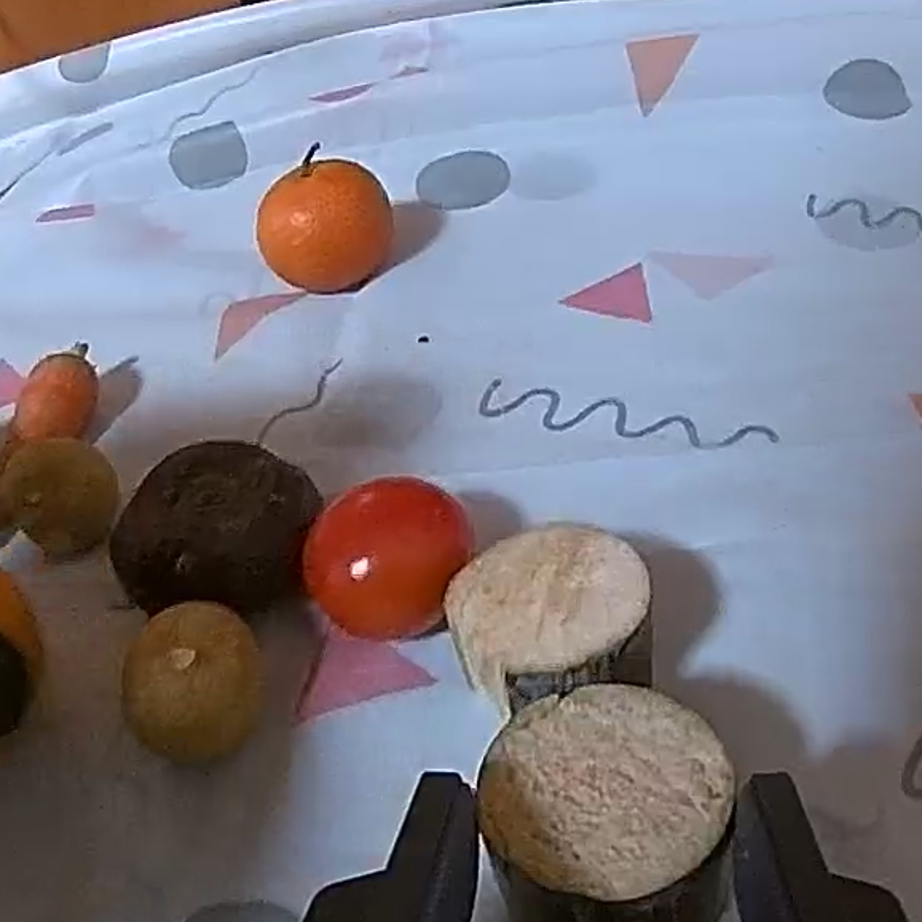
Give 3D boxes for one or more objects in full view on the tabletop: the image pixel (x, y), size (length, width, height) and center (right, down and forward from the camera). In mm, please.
small brown potato: [192, 686]; [26, 21, 21]; [-46, 40, 165] mm

